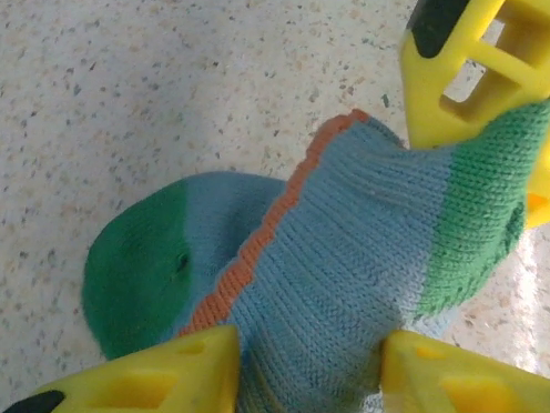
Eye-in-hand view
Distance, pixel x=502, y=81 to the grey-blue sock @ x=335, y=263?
My estimate is 4.4 cm.
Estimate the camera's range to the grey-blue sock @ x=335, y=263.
The camera is 8.5 cm from the grey-blue sock @ x=335, y=263.
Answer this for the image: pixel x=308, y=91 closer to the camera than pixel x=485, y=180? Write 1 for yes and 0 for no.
0
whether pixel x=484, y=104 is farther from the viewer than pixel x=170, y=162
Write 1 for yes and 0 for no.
0
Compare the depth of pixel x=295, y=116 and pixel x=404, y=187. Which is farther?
It would be pixel x=295, y=116.
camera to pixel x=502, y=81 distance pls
Roughly 7.0 cm from the viewpoint.
